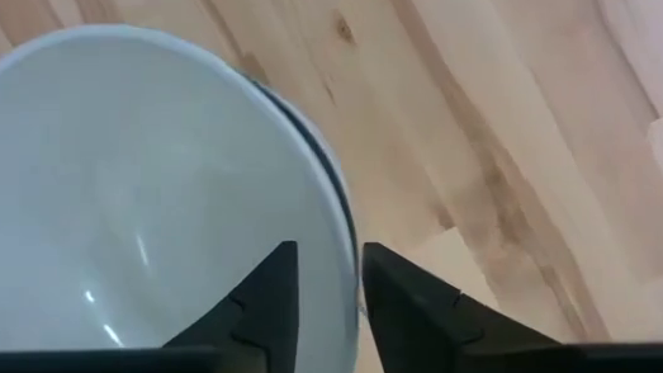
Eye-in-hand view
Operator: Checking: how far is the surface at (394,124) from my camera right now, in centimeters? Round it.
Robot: about 29 centimeters
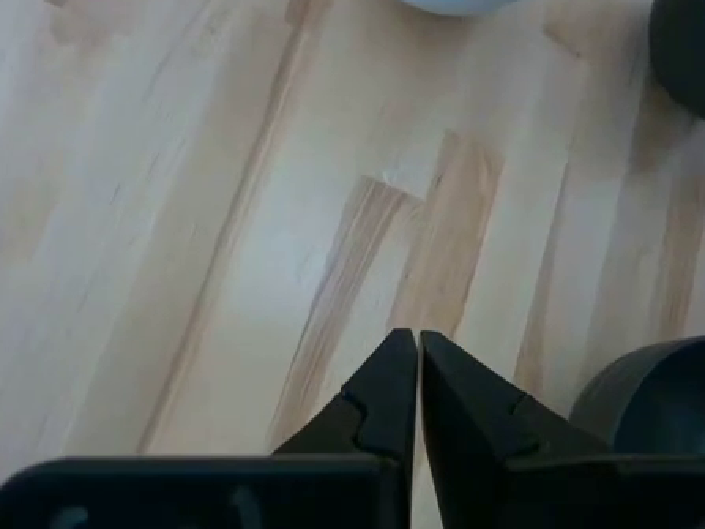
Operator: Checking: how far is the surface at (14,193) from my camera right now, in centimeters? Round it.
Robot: about 24 centimeters
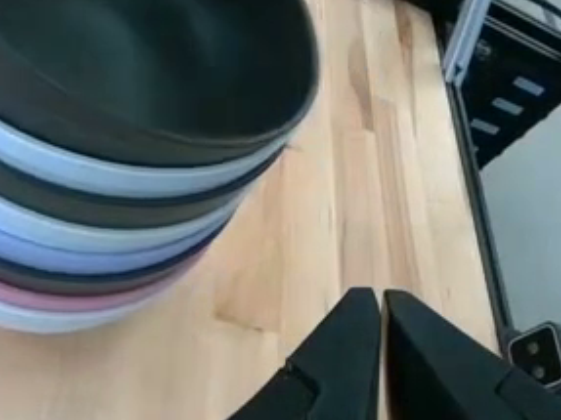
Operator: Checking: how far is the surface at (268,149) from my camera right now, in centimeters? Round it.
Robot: about 20 centimeters
